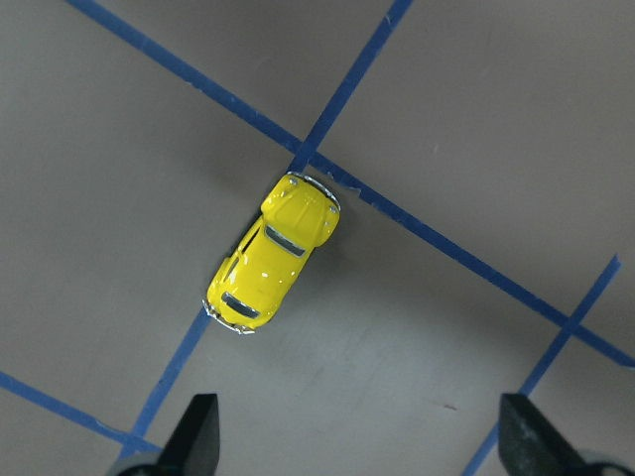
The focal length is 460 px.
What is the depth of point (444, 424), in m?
0.35
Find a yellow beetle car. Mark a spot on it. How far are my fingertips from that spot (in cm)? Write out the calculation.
Where the fingertips would meet: pixel (355, 404), depth: about 16.0 cm
Yellow beetle car: pixel (299, 218), depth: about 27.3 cm
Forward = object depth - fingertip depth = 27.3 - 16.0 = 11.3 cm
Right of the fingertips: about -2.5 cm
Down from the fingertips: about -7.0 cm
Total distance = sqrt(forward^2 + right^2 + down^2) = sqrt(11.3^2 + (-2.5)^2 + (-7.0)^2) = 13.5 cm
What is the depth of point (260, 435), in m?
0.34
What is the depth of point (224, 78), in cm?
28.9
